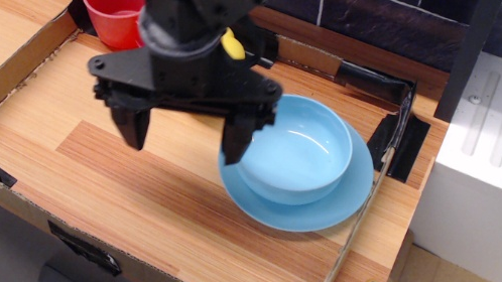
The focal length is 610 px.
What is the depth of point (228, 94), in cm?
31.5
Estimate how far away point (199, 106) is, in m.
0.332
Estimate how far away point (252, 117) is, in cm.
32.3
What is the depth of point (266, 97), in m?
0.313
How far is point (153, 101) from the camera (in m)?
0.336
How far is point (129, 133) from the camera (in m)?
0.352
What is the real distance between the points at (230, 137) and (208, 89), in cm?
3.6
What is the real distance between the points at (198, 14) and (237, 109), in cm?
8.1
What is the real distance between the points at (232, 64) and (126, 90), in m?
0.059
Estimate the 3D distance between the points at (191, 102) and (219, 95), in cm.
1.5
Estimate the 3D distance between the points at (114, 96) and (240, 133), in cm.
7.1
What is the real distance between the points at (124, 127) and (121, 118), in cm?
1.0
